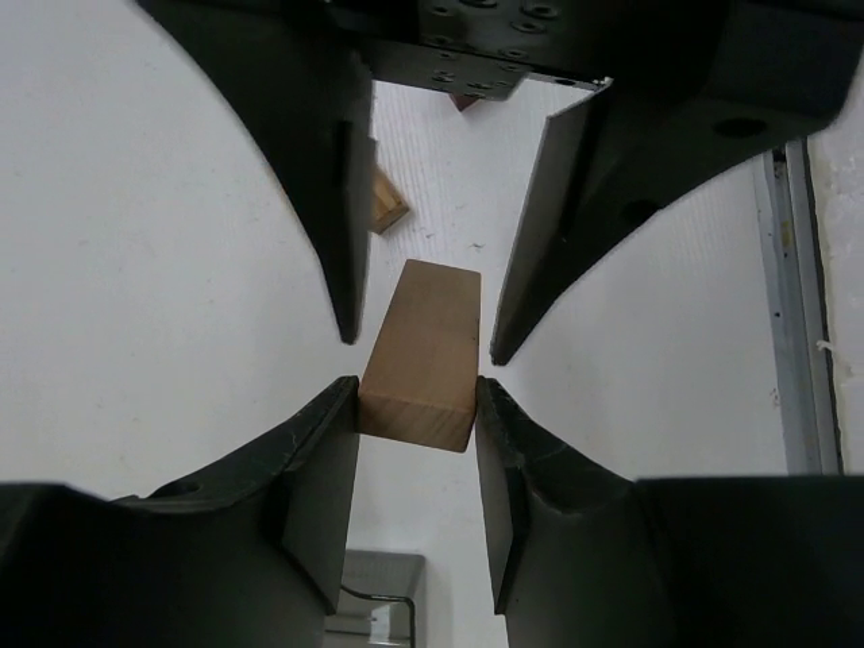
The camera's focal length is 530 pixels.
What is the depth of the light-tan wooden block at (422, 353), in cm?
15.1
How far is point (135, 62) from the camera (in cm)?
39.1
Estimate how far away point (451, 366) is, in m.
0.147
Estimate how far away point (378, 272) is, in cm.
37.4
